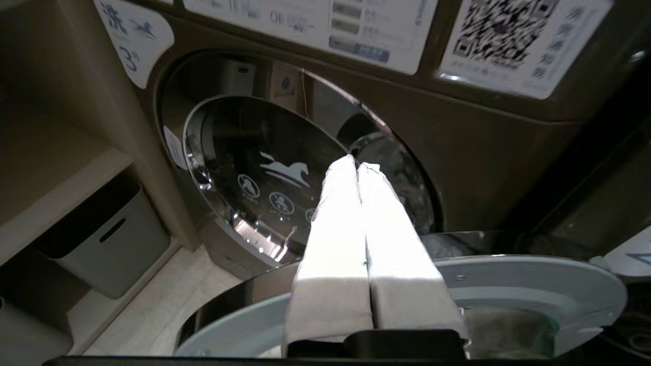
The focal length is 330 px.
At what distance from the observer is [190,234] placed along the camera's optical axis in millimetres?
1093

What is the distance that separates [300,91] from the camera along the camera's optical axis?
369mm

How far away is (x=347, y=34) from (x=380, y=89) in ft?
0.207

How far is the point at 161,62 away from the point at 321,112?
0.240 m

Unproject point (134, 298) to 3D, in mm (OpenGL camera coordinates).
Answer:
(-611, -354, -1062)

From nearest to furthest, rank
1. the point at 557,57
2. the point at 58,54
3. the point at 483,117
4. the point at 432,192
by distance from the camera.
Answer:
the point at 557,57, the point at 483,117, the point at 432,192, the point at 58,54

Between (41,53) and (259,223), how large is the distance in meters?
0.563

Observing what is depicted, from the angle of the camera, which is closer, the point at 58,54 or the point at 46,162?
the point at 58,54

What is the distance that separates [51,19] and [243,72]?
0.441 m

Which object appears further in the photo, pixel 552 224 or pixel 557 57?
pixel 552 224

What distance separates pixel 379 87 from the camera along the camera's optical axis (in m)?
0.329

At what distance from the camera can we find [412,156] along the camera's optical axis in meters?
0.395

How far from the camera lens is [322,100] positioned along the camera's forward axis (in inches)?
14.43

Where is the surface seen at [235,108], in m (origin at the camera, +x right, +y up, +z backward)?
(-0.127, 0.117, -0.477)

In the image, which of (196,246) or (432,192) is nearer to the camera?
(432,192)

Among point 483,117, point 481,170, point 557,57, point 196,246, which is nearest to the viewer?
point 557,57

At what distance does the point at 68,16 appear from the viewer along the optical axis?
1.751ft

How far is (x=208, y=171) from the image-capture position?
63.2 centimetres

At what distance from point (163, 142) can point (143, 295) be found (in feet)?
2.237

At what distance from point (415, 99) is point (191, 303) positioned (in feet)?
3.308

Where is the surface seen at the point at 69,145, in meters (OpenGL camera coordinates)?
(-0.669, 0.115, -0.867)

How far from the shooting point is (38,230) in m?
0.700

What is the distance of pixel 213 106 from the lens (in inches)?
19.29
